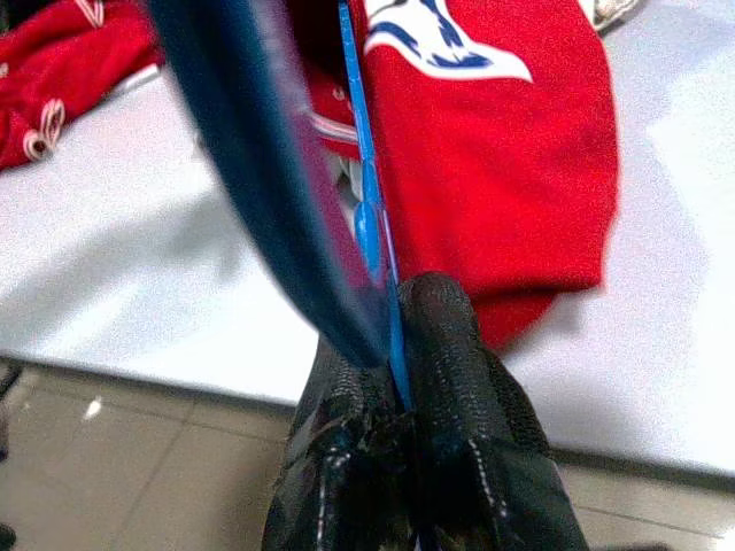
**Check: the point at x=223, y=366 nearer than 6 inches to camera? Answer in JSON.**
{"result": false}

**camera to the point at x=470, y=401 distance pls
I need it in inches. Answer in JSON.**
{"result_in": 2.4}

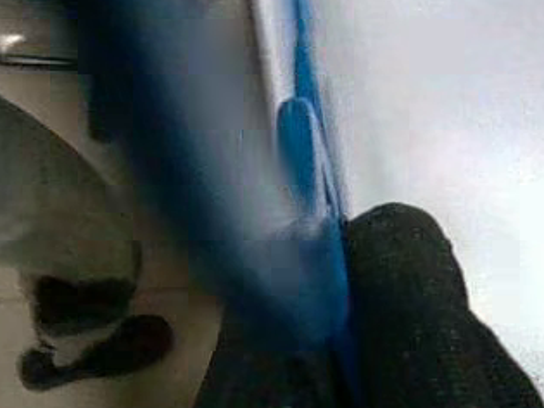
**Check: the point at x=451, y=38 nearer than 4.2 inches to camera? Answer in JSON.**
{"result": false}

**camera to the point at x=432, y=306 distance pls
I need it in inches. Answer in JSON.**
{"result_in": 2.7}

